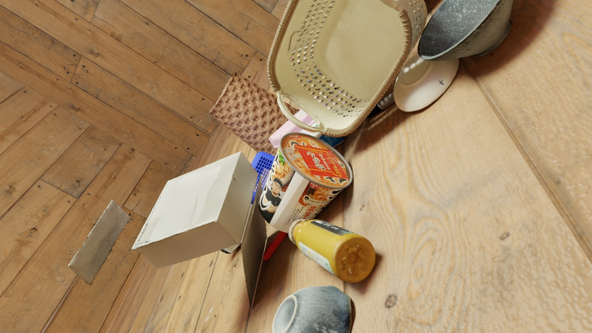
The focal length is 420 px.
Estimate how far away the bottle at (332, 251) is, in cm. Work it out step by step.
Opposite edges: (294, 221), (371, 271)
True size ≈ 11.8 cm
Size in pixels = √((371 - 294)² + (271 - 221)²) = 92 px
Depth = focal length · true size / size in pixels = 420 · 11.8 / 92 = 53.9 cm
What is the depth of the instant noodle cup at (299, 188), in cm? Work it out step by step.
Opposite edges: (261, 216), (334, 148)
True size ≈ 15.5 cm
Size in pixels = √((334 - 261)² + (216 - 148)²) = 100 px
Depth = focal length · true size / size in pixels = 420 · 15.5 / 100 = 65.1 cm
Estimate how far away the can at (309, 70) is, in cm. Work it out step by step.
Opposite edges: (300, 37), (324, 96)
True size ≈ 13.9 cm
Size in pixels = √((324 - 300)² + (96 - 37)²) = 64 px
Depth = focal length · true size / size in pixels = 420 · 13.9 / 64 = 91.2 cm
